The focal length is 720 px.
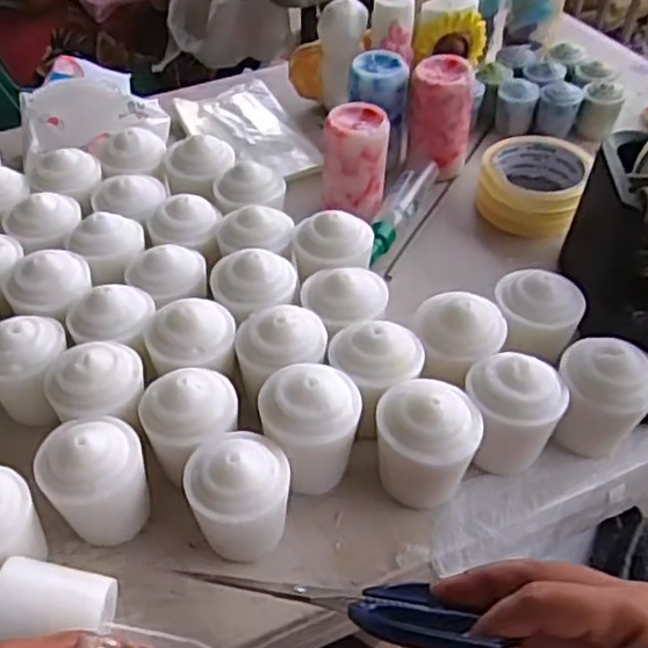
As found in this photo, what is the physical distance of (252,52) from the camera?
1.197 m

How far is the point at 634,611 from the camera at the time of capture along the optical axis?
0.274 m

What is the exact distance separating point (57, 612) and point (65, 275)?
237 mm

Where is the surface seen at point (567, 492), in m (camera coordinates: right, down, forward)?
(0.149, 0.104, 0.450)

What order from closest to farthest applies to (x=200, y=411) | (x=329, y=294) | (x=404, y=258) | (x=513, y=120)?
(x=200, y=411) → (x=329, y=294) → (x=404, y=258) → (x=513, y=120)

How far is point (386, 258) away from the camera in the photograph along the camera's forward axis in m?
0.604

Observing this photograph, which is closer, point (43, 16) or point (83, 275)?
point (83, 275)

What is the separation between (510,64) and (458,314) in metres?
0.402

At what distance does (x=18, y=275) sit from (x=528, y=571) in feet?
1.205

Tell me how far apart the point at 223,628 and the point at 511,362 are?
22.1cm

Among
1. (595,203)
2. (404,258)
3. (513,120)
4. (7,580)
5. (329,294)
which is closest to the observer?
(7,580)

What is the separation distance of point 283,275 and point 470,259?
7.29 inches

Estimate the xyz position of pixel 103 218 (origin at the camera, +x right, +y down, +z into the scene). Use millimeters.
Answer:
(-162, -77, 530)

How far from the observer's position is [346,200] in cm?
60.5

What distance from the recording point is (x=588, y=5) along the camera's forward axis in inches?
91.85

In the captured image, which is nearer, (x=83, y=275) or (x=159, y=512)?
(x=159, y=512)

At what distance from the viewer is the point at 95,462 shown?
376mm

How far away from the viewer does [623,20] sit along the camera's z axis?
7.695 feet

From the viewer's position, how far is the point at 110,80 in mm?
664

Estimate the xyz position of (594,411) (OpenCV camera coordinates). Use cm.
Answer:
(15.7, 5.2, 43.1)

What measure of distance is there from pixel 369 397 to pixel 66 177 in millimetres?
323

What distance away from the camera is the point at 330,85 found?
0.741 metres

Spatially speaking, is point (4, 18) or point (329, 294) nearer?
point (329, 294)
